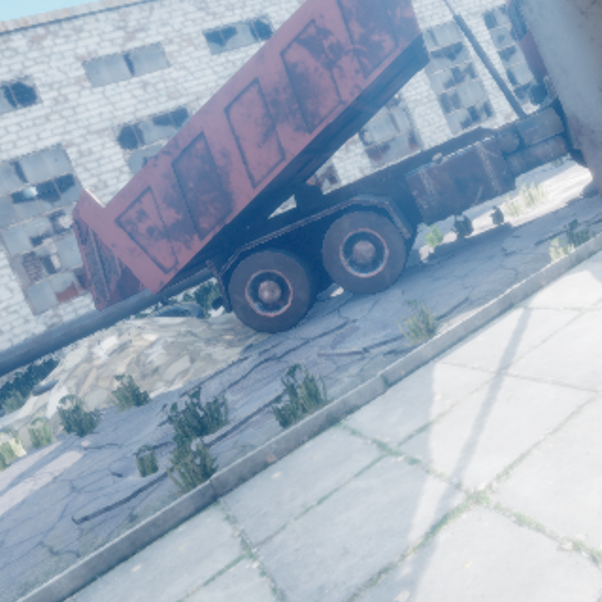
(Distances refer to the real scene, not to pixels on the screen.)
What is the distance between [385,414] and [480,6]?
1109 inches

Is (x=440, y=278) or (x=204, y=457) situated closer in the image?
(x=204, y=457)

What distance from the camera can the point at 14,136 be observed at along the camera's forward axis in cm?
2144

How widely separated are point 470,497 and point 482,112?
44.0 meters

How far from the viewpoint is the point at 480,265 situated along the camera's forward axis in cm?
787

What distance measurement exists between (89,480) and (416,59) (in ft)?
24.5

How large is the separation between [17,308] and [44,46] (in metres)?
8.98

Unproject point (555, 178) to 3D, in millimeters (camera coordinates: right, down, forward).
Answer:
(5541, -2648, 12172)

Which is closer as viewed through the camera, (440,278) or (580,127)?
(580,127)

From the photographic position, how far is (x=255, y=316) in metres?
9.59

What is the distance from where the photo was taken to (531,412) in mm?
3680

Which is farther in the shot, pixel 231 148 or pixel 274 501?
pixel 231 148

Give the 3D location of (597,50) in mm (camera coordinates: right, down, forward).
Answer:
(683, -576, 1227)

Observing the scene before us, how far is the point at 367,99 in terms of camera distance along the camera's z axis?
9224 mm

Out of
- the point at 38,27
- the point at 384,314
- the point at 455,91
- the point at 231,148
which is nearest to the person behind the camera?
the point at 384,314

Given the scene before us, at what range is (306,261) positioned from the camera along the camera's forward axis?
9552 mm

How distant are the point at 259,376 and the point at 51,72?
60.3 feet

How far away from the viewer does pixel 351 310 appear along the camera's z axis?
8.76 meters

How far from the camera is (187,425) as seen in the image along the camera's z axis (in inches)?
249

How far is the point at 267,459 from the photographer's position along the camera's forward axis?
498 cm

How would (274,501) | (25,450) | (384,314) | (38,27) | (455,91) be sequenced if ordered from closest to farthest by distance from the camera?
(274,501), (384,314), (25,450), (38,27), (455,91)

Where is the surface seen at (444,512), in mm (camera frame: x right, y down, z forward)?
(754, 1037, 3234)

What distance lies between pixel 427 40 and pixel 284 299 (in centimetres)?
4140
